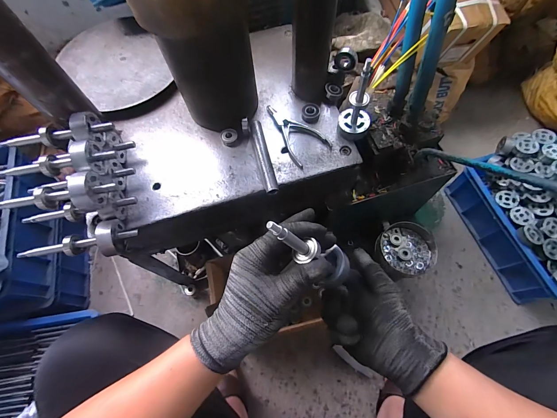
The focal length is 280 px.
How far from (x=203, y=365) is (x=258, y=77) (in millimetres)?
507

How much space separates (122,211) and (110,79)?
0.966ft

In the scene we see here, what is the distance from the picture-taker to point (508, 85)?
1.083 metres

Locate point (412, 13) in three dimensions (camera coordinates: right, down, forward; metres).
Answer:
(0.218, -0.317, 0.457)

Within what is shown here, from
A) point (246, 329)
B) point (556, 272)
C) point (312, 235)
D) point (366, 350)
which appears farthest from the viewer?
point (556, 272)

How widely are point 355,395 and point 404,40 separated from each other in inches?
31.81

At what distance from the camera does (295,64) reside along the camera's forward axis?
493 mm

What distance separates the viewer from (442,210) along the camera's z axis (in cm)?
91.4

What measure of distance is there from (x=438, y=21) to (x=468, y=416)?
49.3 cm

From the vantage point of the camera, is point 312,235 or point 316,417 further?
point 316,417

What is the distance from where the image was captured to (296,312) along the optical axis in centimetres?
75.6

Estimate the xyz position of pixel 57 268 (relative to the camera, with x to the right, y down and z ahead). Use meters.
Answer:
(-0.585, 0.158, 0.749)

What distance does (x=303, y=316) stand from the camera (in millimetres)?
754

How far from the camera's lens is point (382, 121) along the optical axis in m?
0.610

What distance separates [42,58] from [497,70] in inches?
52.02

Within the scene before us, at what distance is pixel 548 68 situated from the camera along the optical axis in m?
1.007

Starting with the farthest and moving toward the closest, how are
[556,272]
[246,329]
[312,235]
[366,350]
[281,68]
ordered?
[556,272] > [281,68] > [366,350] > [312,235] > [246,329]

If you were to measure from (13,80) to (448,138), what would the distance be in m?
1.298

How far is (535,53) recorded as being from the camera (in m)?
1.024

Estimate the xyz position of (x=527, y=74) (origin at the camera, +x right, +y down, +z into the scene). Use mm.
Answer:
(946, -510, 1070)

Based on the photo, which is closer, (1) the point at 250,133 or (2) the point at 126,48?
(1) the point at 250,133

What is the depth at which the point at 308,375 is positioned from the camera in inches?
29.33

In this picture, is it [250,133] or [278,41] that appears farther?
[278,41]
